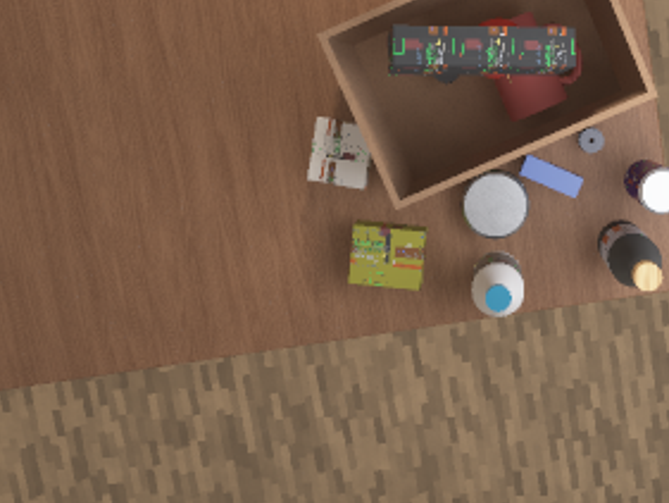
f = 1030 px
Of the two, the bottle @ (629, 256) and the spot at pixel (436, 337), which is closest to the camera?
the bottle @ (629, 256)
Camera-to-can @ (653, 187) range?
1.13 meters
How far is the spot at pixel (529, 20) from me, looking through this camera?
1.19 meters
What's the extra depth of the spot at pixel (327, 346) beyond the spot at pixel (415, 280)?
0.98 meters
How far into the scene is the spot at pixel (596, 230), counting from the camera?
1.28 meters
